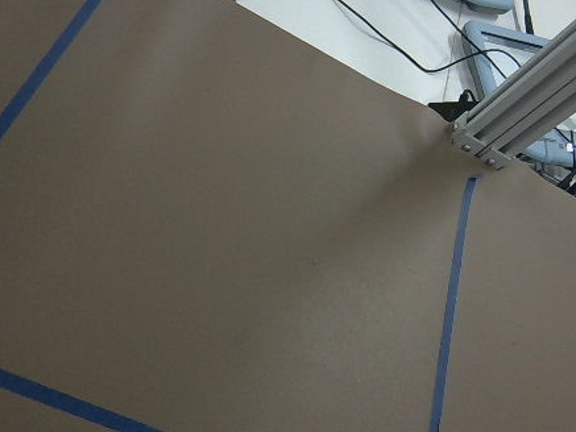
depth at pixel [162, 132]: 50.7 cm
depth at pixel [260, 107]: 55.9 cm
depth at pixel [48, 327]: 40.9 cm
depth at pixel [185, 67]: 54.4 cm
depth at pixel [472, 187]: 62.6 cm
